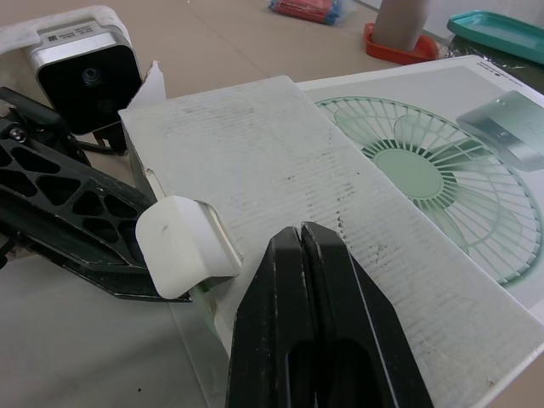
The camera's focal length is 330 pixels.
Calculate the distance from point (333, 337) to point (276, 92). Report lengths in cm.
Around 13.2 cm.
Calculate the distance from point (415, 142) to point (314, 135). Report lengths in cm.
Around 4.9 cm.
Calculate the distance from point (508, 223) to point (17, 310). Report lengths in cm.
Around 21.4 cm.
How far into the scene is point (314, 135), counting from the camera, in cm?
Around 14.6 cm.
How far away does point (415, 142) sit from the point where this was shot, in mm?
Around 154 mm.
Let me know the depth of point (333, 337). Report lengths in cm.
Around 5.9 cm.
